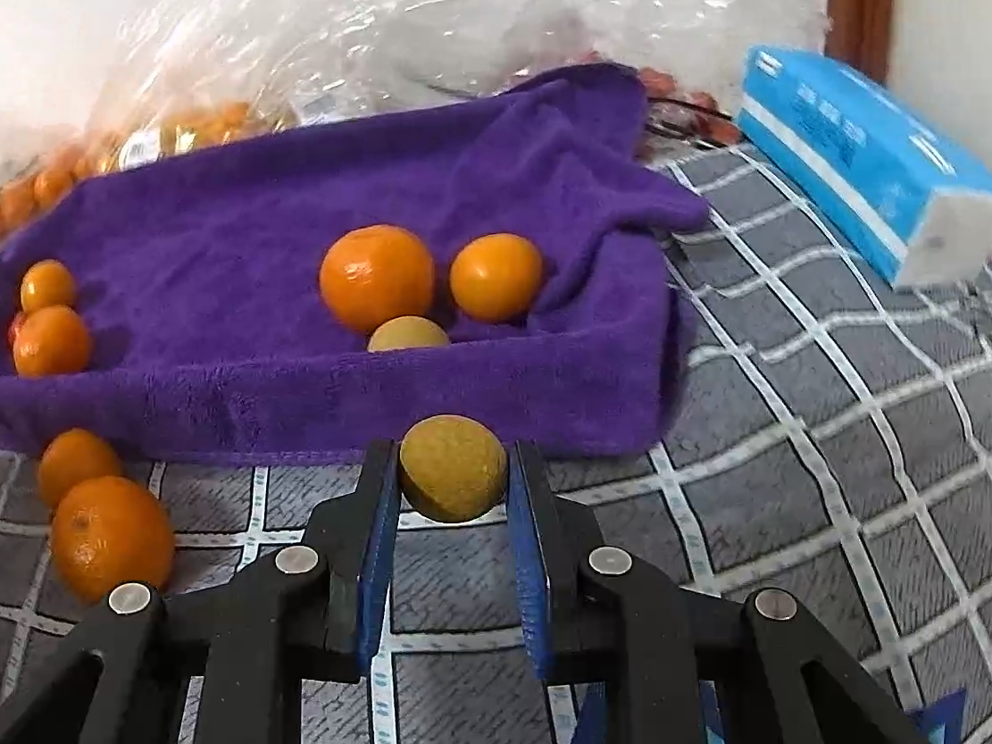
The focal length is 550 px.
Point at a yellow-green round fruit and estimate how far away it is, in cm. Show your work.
Location: (454, 463)
Edges: (453, 415), (453, 522)
Size in pixels = 522 - 415 = 107 px
True size: about 2.2 cm
Depth = focal length * true size / size in pixels = 550 * 2.2 / 107 = 11.3 cm
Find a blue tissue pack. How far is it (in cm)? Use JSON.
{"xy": [916, 205], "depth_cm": 16.0}
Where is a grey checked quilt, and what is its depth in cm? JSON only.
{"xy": [827, 451], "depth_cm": 13.5}
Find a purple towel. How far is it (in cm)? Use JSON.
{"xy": [246, 342], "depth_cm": 21.6}
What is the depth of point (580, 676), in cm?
6.5
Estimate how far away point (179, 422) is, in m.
0.163
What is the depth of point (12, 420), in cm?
17.0
